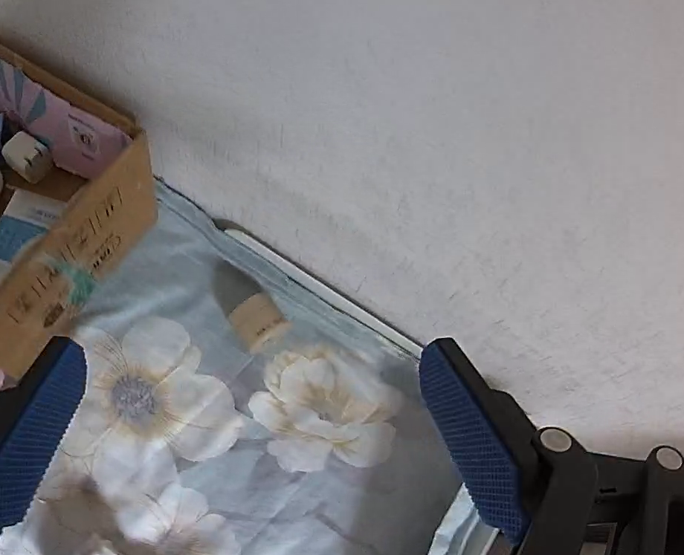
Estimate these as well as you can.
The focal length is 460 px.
<question>Where in the image can you see a cardboard box? Answer "N/A" if you can't see it.</question>
<answer>(71, 250)</answer>
<question>What's the distance from my viewpoint to the spot at (180, 177), in metres? Digits only.</question>
<answer>0.297</answer>
